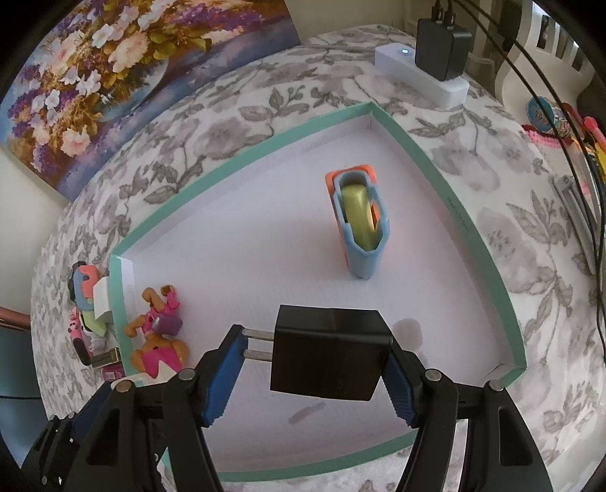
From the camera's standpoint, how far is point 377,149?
0.558ft

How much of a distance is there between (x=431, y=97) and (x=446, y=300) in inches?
8.22

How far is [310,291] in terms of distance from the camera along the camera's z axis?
0.515 ft

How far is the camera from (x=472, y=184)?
0.150 metres

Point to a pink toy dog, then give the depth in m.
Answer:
[159,337], 0.151 m

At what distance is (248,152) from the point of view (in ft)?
0.535

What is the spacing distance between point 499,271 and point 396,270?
7.1cm

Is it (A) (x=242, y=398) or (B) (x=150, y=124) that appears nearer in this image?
(A) (x=242, y=398)

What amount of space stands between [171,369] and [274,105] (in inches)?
10.62

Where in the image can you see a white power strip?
[420, 72]

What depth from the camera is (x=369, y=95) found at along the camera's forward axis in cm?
19.0

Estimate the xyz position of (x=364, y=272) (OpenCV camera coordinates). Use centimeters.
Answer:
(3.3, 0.3, 13.1)

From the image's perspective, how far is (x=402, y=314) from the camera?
0.463ft

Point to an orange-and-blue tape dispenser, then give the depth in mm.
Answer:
(358,223), 95 mm

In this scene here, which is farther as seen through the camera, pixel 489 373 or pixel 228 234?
pixel 228 234

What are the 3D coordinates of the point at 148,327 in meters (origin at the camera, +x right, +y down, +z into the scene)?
(-0.128, 0.049, 0.151)

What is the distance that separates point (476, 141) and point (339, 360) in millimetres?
229

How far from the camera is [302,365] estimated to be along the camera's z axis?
95 millimetres

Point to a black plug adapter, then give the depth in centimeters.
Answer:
(330, 356), 9.3 centimeters

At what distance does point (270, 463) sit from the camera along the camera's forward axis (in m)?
0.134
